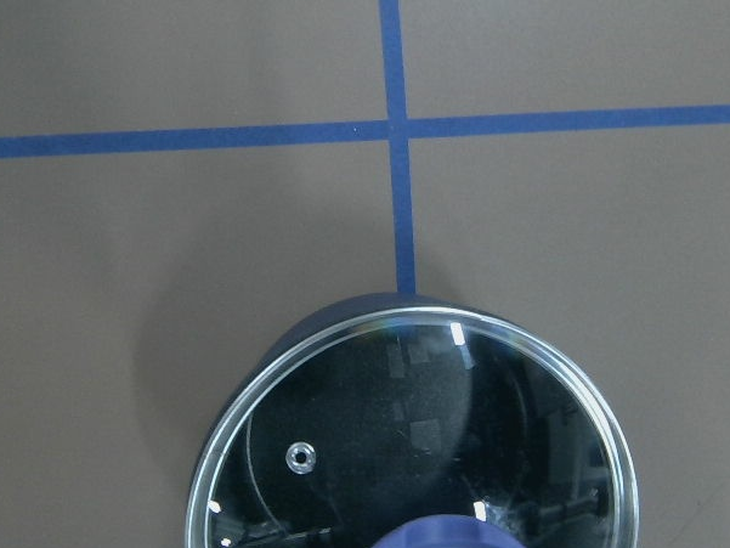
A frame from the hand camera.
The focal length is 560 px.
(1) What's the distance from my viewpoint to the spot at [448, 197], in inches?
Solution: 11.6 inches
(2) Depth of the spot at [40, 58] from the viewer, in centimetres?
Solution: 27.3 centimetres
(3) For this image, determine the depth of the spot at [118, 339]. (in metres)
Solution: 0.287 metres
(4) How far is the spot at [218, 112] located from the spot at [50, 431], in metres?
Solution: 0.183 metres
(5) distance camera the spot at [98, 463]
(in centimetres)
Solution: 29.2 centimetres
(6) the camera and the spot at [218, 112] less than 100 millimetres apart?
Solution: nope
